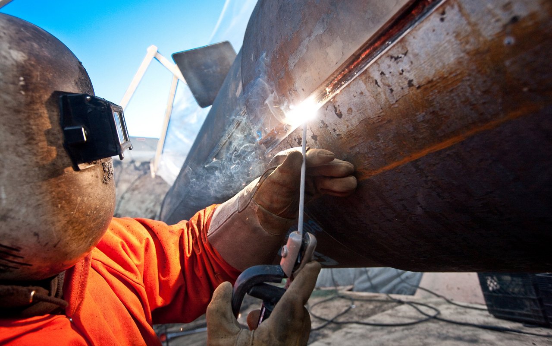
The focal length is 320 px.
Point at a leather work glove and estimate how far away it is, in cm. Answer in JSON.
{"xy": [274, 205], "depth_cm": 51.3}
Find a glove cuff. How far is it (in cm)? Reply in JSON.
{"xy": [246, 229], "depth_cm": 55.8}
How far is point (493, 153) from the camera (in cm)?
31.7
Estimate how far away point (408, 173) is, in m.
0.371
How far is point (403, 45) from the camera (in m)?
0.323
